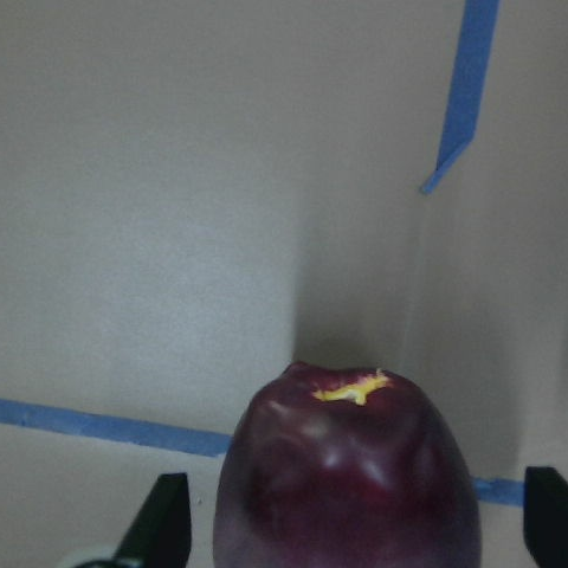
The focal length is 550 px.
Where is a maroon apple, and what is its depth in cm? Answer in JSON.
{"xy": [346, 472], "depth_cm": 14.1}
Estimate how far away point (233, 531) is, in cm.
15.3
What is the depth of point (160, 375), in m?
0.19
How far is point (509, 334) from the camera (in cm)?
17.8
